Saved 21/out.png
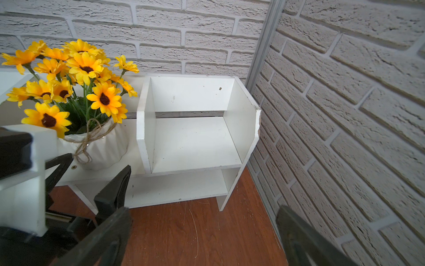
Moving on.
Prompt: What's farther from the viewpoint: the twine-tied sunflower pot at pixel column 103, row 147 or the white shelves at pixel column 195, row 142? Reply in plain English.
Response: My answer is the white shelves.

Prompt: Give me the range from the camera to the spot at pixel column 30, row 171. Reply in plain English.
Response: Its depth is about 12.2 centimeters.

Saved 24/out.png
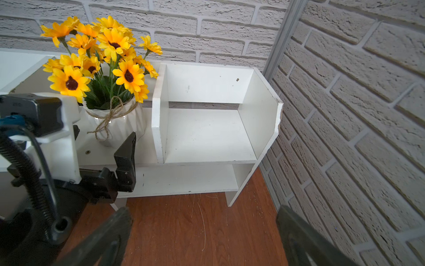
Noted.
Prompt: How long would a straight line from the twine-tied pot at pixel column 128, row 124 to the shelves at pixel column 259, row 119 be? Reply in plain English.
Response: My estimate is 23.8 centimeters.

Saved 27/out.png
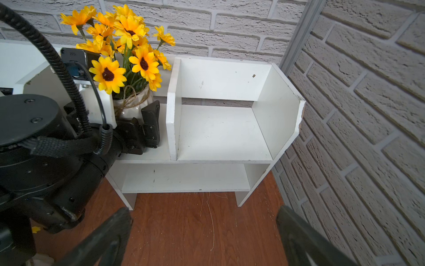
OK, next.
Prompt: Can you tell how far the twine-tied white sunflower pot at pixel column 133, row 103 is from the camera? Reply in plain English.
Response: The depth is 22.3 centimeters.

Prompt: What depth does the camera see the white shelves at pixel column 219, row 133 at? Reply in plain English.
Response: That's 31.6 centimeters.

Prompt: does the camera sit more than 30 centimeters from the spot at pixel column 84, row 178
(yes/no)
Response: No

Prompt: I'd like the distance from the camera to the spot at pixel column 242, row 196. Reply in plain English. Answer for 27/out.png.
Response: Around 43.8 centimeters.

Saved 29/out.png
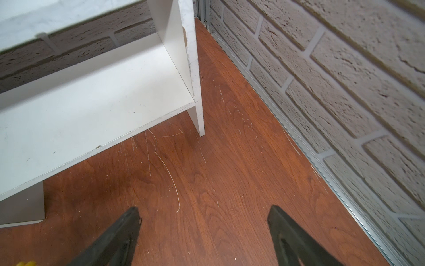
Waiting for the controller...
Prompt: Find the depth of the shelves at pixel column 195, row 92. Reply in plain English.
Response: Close to 18.7 centimeters.

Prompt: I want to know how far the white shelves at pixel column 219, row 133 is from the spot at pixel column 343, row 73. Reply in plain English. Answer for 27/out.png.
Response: Roughly 33.5 centimeters.

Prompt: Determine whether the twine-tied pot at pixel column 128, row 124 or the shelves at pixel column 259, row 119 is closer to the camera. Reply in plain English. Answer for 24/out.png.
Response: The twine-tied pot, by the look of it.

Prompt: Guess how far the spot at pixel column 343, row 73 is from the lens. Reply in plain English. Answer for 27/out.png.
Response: The depth is 35.8 centimeters.

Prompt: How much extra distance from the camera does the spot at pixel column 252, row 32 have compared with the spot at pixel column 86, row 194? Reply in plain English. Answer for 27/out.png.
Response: 32.3 centimeters behind.

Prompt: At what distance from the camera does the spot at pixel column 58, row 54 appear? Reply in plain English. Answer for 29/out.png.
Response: I'd estimate 39.8 centimeters.

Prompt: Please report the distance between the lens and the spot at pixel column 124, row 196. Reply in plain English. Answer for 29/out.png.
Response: The camera is 27.1 centimeters from the spot at pixel column 124, row 196.

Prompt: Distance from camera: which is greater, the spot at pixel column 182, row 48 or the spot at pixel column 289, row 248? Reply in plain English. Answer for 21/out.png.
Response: Probably the spot at pixel column 182, row 48.

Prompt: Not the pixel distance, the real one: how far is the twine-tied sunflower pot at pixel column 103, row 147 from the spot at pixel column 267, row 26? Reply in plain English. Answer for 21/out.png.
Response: Somewhere around 55.8 centimeters.

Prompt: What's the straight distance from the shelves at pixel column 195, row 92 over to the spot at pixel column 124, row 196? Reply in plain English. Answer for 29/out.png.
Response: 22.4 centimeters

